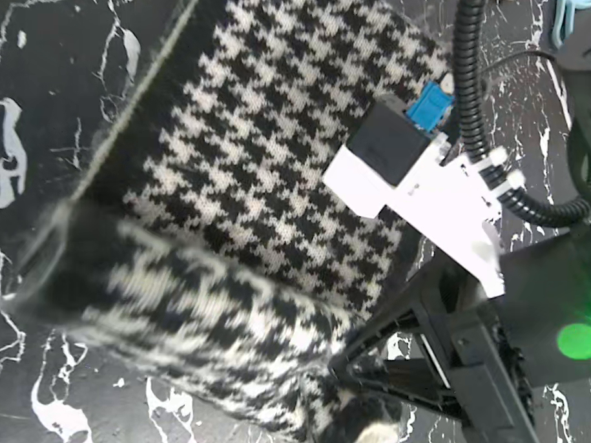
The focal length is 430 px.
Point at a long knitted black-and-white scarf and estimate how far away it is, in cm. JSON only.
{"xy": [205, 263], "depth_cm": 21.3}
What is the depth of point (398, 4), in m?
0.342
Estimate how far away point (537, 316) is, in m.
0.173
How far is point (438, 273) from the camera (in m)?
0.208
